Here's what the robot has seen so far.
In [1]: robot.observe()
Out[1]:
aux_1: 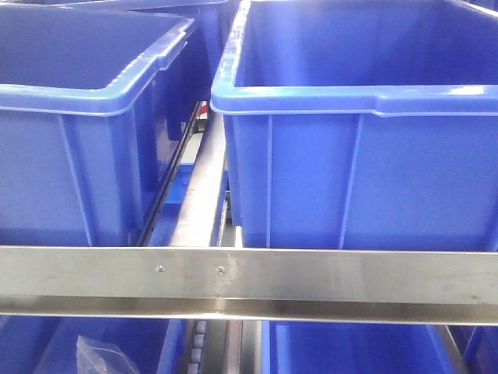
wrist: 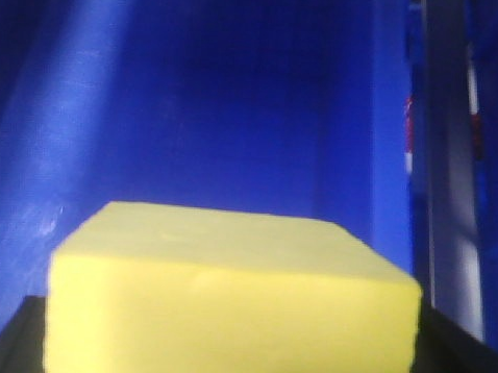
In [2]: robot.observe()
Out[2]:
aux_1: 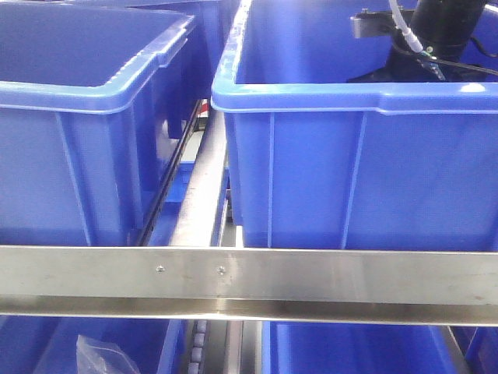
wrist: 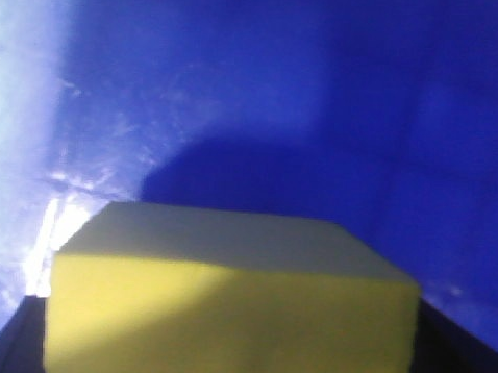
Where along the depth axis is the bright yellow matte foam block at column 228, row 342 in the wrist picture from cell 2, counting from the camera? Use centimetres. 7.8 centimeters
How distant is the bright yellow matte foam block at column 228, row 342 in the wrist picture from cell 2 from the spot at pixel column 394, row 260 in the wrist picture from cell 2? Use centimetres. 8.8 centimeters
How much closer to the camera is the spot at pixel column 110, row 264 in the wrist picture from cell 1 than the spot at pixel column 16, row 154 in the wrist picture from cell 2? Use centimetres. 7.4 centimeters
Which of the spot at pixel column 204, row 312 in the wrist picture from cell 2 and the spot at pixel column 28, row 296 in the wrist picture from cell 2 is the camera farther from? The spot at pixel column 28, row 296 in the wrist picture from cell 2
